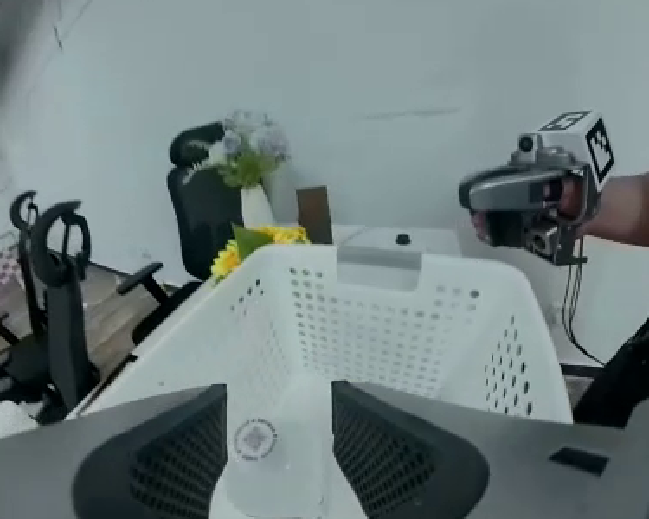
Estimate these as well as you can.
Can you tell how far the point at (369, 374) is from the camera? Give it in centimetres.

32.0 centimetres

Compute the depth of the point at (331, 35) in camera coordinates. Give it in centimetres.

69.7 centimetres

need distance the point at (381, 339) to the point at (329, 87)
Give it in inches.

33.3 inches

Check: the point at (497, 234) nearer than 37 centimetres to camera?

yep

